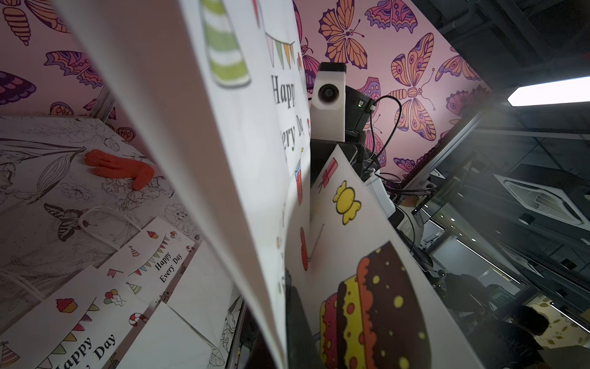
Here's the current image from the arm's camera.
I'd like the distance from the camera to pixel (353, 210). I need it in cm.
11.8
I'd like the distance from the camera to the red glove at (121, 168). I need it in cm.
59.5
I'd like the distance from the camera to pixel (40, 39). I need it in cm.
47.7
I'd like the distance from the camera to pixel (66, 291). I need it in cm.
32.6
